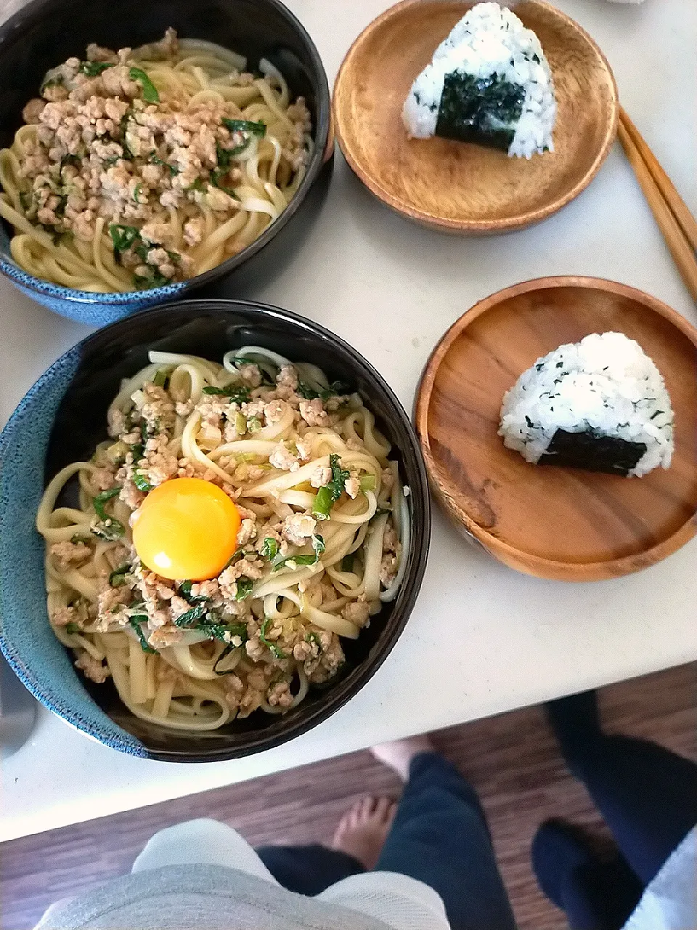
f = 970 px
the green onion piece @ (330, 490) span across - 0.009 m
length (the green onion piece @ (330, 490)) - 0.027 m
depth to the nori seaweed strip @ (593, 452) - 0.432 m
point-to-point distance the green onion piece @ (330, 490)–the nori seaweed strip @ (593, 452) - 0.120 m
distance from camera to the green onion piece @ (330, 490) - 0.413 m
